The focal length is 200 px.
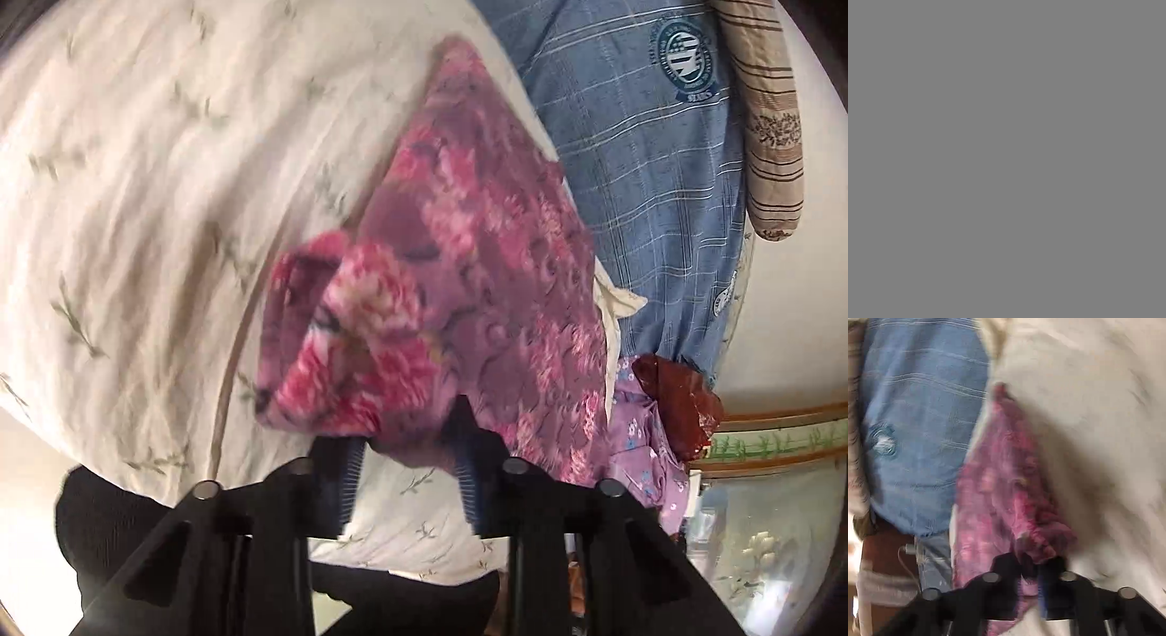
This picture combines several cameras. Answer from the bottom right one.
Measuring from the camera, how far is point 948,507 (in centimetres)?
68.0

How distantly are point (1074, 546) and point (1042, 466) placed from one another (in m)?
0.07

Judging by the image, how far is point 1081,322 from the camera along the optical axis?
0.390ft

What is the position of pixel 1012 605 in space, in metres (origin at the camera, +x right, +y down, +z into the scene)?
(0.001, 0.055, 0.072)

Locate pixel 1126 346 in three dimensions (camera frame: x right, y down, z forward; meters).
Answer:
(0.069, -0.080, 0.082)

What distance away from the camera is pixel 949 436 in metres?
0.50

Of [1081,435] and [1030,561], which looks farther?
[1081,435]

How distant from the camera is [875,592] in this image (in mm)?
678

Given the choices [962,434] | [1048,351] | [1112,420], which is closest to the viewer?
[1112,420]

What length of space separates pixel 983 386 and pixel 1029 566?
0.40 m

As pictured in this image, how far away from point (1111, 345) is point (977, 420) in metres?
0.39

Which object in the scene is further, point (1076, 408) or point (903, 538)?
point (903, 538)

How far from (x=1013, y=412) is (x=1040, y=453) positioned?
64 mm

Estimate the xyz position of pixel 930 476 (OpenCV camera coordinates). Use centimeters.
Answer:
(-25.0, -0.2, 60.3)

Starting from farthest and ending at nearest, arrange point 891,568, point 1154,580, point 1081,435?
1. point 891,568
2. point 1081,435
3. point 1154,580

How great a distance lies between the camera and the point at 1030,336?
0.692 ft

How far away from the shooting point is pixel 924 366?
15.02 inches

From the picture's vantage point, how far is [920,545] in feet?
2.69

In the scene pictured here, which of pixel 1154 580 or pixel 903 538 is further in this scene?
pixel 903 538

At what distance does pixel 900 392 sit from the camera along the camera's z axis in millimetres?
425

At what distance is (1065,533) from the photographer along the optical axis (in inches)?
3.95

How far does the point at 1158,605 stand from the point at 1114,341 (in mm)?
155

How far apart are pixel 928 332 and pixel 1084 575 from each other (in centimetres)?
49.1
